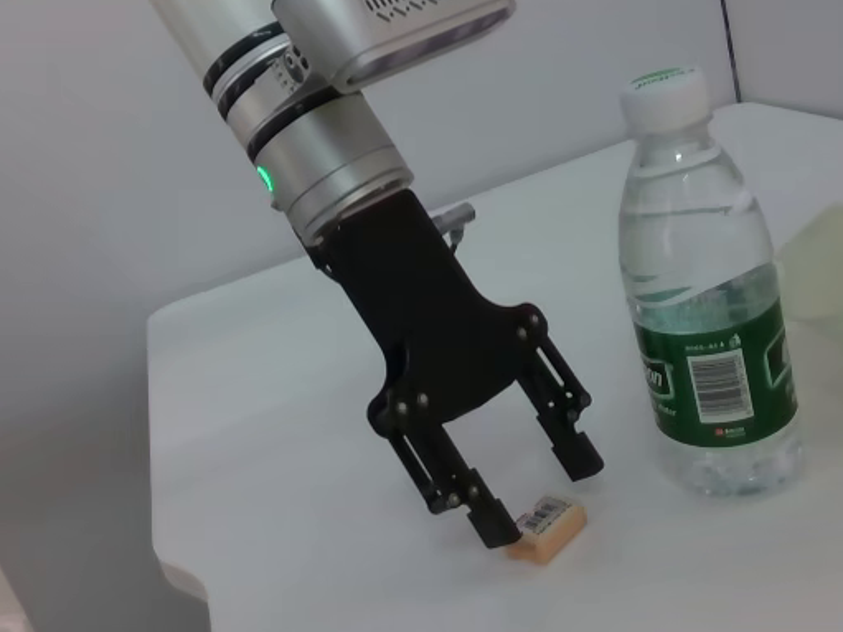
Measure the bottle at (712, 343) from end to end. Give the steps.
True size ≈ 17.9 cm
Edge pixels: (659, 73), (743, 494)
Apparent size = √((743 - 659)² + (494 - 73)²) = 429 px
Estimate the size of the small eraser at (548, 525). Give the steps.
True size ≈ 3.5 cm
Edge pixels: (514, 558), (574, 502)
Apparent size = √((574 - 514)² + (558 - 502)²) = 82 px
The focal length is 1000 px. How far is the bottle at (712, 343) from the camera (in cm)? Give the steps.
Depth = focal length × true size / apparent size = 1000 × 17.9 / 429 = 41.7 cm
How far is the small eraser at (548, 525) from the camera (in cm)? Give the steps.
Depth = focal length × true size / apparent size = 1000 × 3.5 / 82 = 42.7 cm
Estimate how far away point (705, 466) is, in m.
0.425
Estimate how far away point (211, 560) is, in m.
0.490
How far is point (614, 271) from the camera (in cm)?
68.7
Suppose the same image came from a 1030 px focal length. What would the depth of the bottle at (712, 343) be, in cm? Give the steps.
Depth = focal length × true size / apparent size = 1030 × 17.9 / 429 = 43.0 cm
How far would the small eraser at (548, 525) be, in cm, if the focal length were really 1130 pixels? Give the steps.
Depth = focal length × true size / apparent size = 1130 × 3.5 / 82 = 48.2 cm
